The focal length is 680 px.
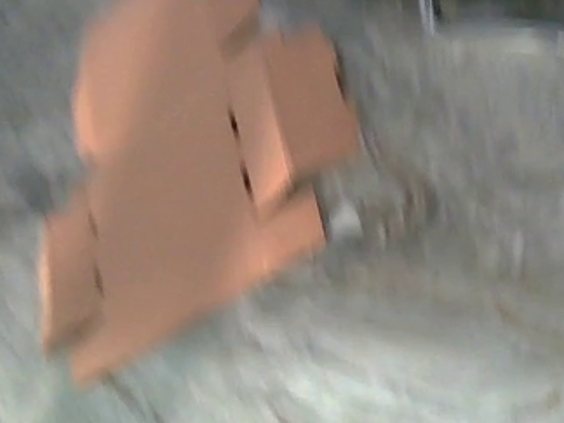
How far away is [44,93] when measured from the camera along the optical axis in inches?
27.21

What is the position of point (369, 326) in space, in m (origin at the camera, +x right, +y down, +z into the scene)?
(0.044, 0.058, 0.336)

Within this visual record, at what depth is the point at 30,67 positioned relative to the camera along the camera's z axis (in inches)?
28.95

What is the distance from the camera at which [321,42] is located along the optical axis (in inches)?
17.16

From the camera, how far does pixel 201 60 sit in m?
0.524

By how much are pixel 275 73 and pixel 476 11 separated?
5.52 inches

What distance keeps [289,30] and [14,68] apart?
414 mm

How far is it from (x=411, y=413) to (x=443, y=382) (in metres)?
0.021

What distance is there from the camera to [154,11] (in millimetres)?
598

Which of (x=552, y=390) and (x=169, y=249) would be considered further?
(x=169, y=249)

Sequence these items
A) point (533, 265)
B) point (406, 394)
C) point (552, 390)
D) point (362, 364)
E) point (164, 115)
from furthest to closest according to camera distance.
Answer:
point (164, 115) > point (362, 364) > point (406, 394) > point (533, 265) > point (552, 390)

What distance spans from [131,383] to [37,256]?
0.188 meters

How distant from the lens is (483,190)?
1.041 feet

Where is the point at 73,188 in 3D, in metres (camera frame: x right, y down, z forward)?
(-0.168, -0.018, 0.588)

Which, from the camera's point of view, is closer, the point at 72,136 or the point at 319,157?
the point at 319,157

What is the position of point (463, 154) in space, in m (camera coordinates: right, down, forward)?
(0.091, -0.029, 0.332)

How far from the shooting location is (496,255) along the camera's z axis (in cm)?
30.0

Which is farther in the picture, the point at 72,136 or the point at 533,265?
the point at 72,136

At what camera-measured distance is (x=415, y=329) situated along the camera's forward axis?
317 millimetres

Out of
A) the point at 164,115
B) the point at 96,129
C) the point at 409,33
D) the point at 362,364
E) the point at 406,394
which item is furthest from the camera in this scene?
the point at 96,129

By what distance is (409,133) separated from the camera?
361 mm

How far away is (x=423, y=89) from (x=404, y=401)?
0.165m

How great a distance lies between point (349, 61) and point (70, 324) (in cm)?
27.0
